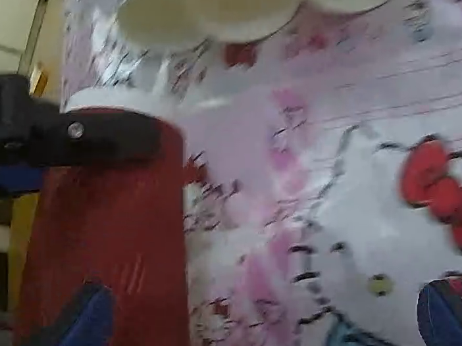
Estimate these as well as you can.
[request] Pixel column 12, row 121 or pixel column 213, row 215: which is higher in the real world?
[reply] Pixel column 12, row 121
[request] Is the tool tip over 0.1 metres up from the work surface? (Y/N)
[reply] N
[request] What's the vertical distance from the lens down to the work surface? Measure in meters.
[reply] 0.177 metres
